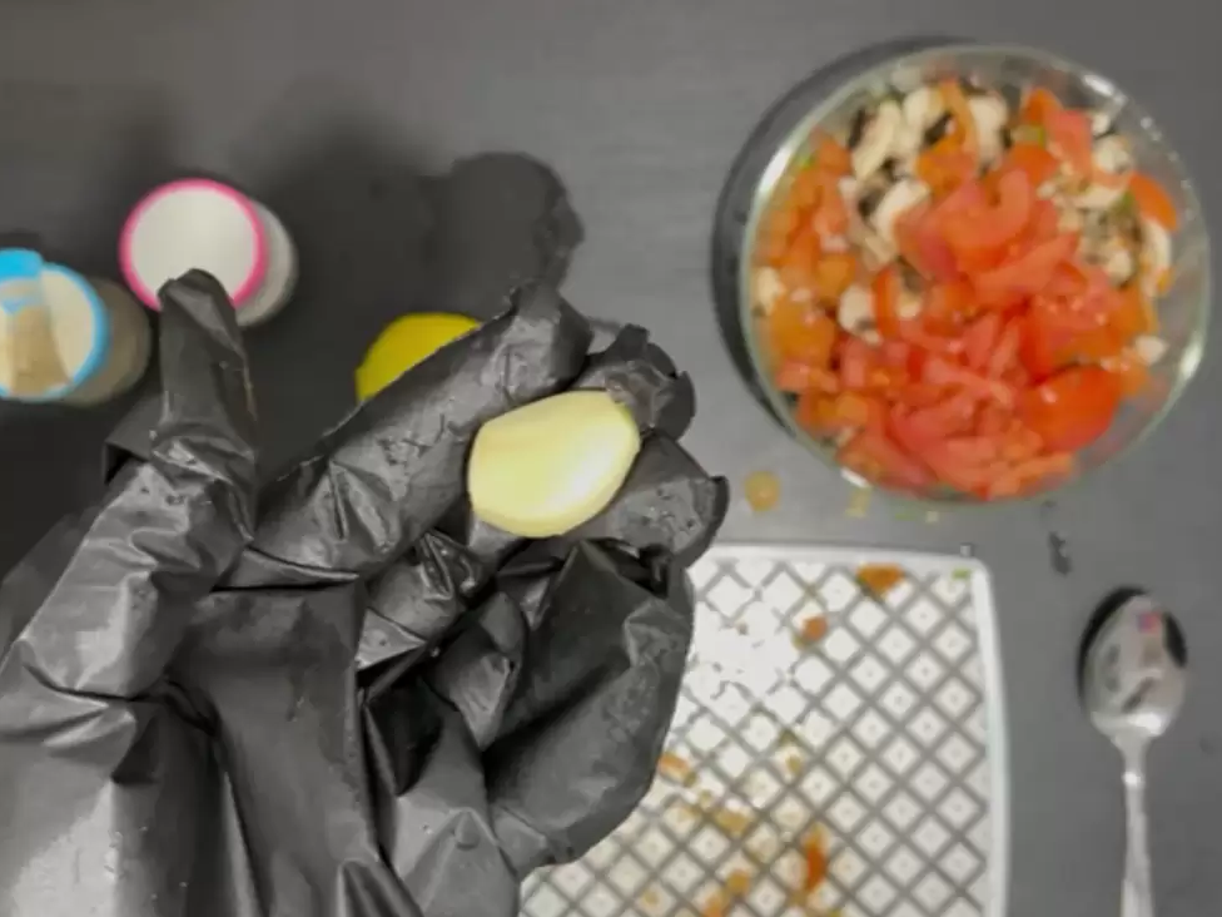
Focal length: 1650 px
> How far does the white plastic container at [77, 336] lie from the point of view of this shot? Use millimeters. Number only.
524
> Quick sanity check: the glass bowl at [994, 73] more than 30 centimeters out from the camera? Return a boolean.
true
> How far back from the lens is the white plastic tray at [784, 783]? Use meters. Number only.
0.577
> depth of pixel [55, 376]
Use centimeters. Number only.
52.5
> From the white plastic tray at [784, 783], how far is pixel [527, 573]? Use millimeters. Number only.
145
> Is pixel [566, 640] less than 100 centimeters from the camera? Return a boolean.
true
